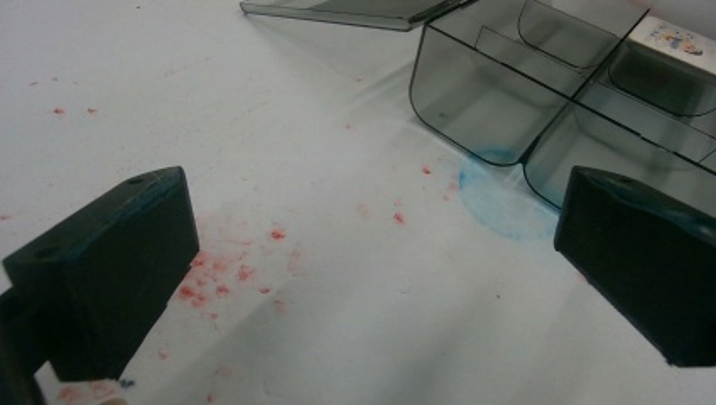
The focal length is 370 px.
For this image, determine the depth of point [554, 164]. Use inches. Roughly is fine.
6 inches.
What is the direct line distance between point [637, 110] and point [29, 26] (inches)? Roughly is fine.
13 inches.
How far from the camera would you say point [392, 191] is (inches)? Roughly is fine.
6 inches.
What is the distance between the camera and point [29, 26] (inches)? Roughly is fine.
7 inches.
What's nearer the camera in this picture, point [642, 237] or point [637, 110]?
Point [642, 237].
